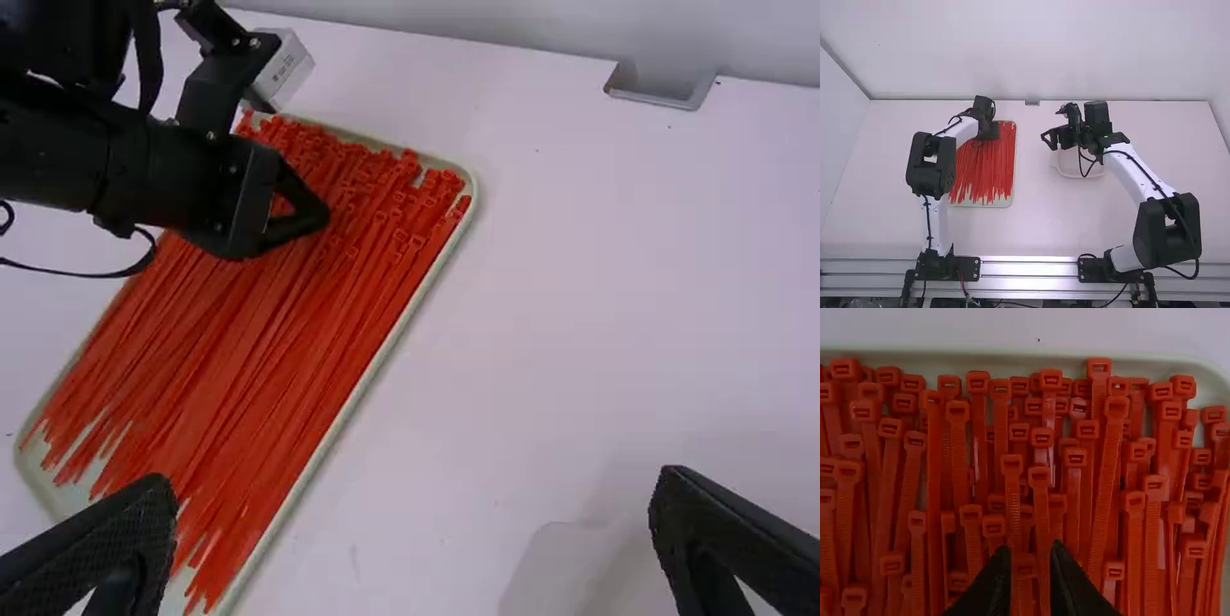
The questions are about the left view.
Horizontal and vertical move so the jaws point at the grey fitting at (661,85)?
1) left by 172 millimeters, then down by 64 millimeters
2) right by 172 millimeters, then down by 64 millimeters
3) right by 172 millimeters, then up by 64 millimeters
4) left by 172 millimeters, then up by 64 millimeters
3) right by 172 millimeters, then up by 64 millimeters
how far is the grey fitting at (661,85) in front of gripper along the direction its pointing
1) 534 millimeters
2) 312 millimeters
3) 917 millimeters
2) 312 millimeters
